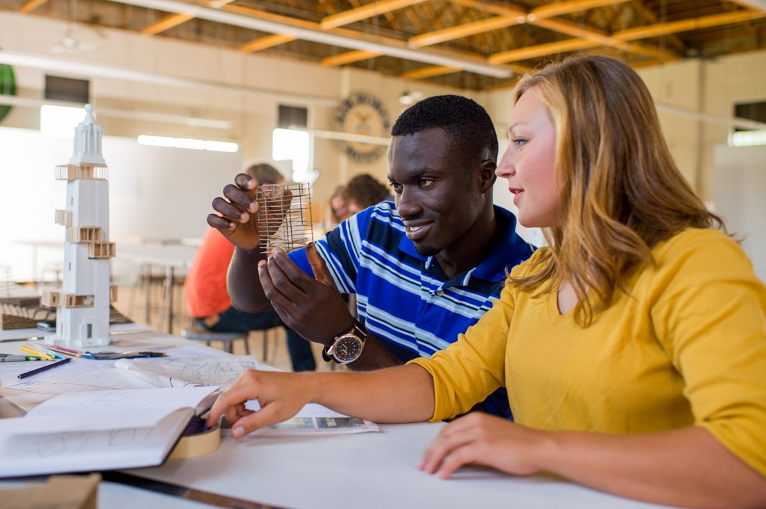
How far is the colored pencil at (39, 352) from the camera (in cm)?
161.9
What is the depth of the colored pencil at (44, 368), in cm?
148.6
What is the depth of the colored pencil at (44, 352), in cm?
164.1
